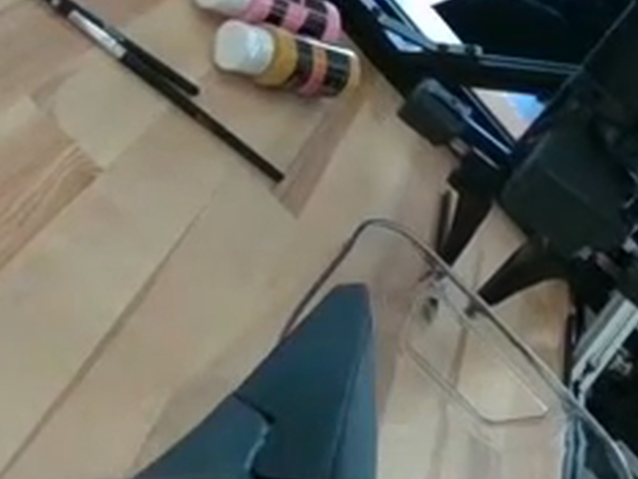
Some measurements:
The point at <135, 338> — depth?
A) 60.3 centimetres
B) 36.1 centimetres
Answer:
B) 36.1 centimetres
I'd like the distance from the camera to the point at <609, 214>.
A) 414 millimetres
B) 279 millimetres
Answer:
A) 414 millimetres
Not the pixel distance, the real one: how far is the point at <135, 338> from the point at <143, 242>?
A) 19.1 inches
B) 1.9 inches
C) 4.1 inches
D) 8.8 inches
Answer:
B) 1.9 inches
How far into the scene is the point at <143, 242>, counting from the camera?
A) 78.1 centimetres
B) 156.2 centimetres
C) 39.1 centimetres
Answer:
C) 39.1 centimetres
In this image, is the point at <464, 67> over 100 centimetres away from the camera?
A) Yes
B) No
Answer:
B) No
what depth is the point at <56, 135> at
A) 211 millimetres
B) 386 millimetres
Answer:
B) 386 millimetres
